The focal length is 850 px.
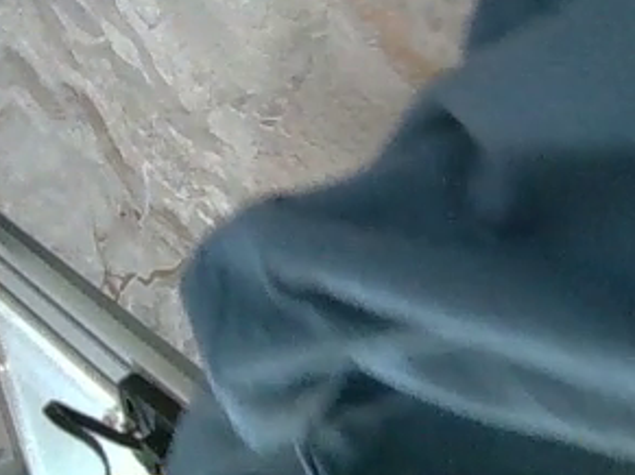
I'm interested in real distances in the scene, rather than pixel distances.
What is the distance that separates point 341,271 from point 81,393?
472 mm

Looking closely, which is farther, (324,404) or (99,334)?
(99,334)

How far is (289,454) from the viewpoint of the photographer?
186 mm

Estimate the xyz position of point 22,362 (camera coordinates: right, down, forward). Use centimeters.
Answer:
(-20.2, 8.6, 61.5)

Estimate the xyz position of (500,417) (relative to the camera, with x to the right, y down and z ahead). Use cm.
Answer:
(3.0, 3.0, 14.0)

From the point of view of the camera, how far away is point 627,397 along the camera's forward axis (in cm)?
12.1

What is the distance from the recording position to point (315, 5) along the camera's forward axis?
244 millimetres

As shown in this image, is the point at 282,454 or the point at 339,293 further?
the point at 282,454

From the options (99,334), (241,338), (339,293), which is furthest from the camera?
(99,334)

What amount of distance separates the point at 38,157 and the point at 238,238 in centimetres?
33.1

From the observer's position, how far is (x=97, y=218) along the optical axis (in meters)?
0.423

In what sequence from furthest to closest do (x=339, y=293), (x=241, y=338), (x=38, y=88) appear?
1. (x=38, y=88)
2. (x=241, y=338)
3. (x=339, y=293)

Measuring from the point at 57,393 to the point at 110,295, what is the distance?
0.169 m

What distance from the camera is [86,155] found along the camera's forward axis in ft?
1.314

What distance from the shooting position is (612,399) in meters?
0.126

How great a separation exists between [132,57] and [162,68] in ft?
0.067

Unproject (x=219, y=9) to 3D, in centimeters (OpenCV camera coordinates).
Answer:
(-3.2, -7.4, 27.8)

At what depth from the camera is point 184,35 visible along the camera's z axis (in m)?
0.299

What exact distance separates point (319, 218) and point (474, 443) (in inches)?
3.96

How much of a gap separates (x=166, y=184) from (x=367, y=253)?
24.6cm

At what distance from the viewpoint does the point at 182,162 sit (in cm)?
34.0

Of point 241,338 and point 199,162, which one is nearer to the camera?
point 241,338

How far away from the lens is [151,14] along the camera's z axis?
0.308m
